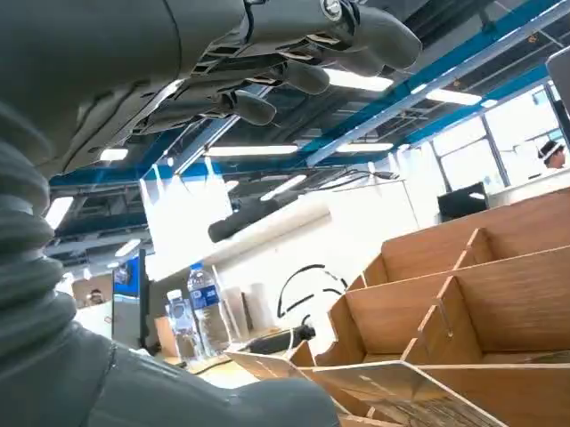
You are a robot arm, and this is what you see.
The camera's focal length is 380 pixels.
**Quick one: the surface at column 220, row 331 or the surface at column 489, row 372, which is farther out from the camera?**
The surface at column 220, row 331

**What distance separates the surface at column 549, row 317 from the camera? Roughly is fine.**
180mm

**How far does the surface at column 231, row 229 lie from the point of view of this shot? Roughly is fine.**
844mm

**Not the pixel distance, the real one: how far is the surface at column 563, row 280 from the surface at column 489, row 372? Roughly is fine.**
72mm

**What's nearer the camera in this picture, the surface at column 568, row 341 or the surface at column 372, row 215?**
The surface at column 568, row 341

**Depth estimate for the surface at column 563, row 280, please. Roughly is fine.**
172mm

